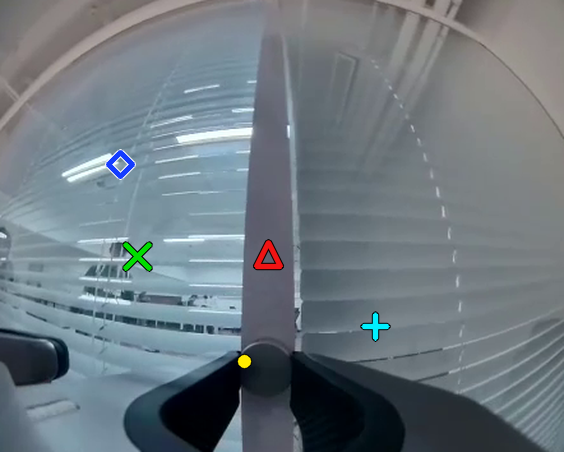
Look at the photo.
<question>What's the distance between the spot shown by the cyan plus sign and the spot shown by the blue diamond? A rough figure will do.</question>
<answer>33 cm</answer>
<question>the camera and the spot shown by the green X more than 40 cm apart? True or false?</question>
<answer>False</answer>
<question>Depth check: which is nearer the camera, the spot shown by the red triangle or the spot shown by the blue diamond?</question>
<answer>The spot shown by the red triangle</answer>
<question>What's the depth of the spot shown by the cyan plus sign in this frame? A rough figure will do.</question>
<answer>13 cm</answer>
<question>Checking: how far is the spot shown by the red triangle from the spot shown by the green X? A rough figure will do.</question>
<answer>15 cm</answer>
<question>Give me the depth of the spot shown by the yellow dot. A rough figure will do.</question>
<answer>7 cm</answer>
